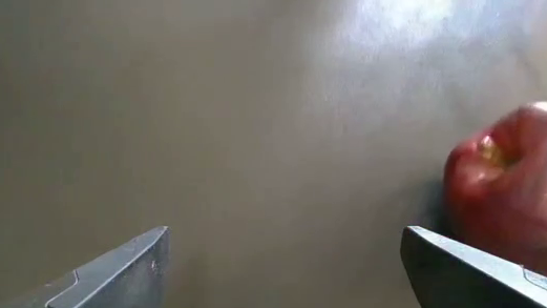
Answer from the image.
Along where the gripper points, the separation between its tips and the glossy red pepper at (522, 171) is 0.8 in.
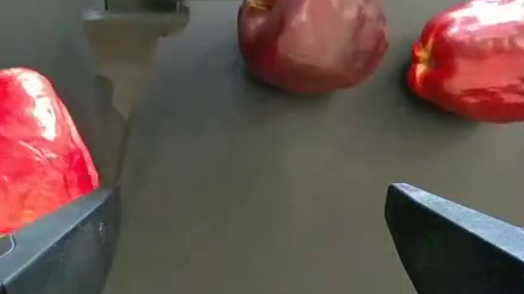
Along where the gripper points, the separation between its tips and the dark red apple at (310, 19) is 3.8 in.
